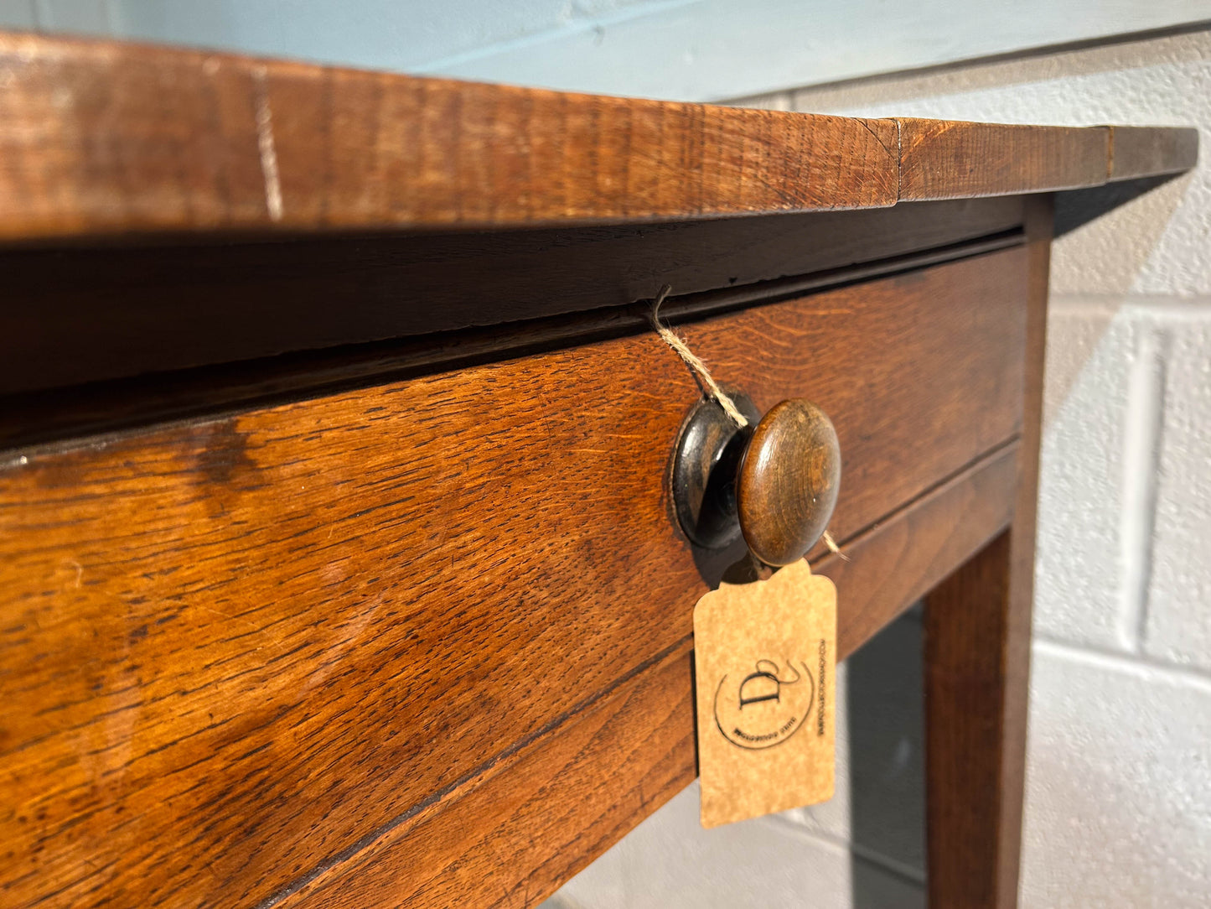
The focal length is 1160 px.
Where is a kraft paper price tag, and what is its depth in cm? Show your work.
Location: (767, 694)
Endpoints: (754, 816), (778, 571)
Size in pixels = sqrt((778 - 754)**2 + (816 - 571)**2) = 246 px
Actual size ~ 7.5 cm
Distance = focal length * actual size / size in pixels = 1160 * 7.5 / 246 = 35.4 cm
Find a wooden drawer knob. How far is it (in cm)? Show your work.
Location: (757, 478)
Endpoints: (672, 479), (840, 478)
Size in pixels = sqrt((840 - 672)**2 + (479 - 478)**2) = 168 px
Actual size ~ 4.4 cm
Distance = focal length * actual size / size in pixels = 1160 * 4.4 / 168 = 30.4 cm
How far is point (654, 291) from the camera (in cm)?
30.3
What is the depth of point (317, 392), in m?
0.241
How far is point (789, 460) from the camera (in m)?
0.296
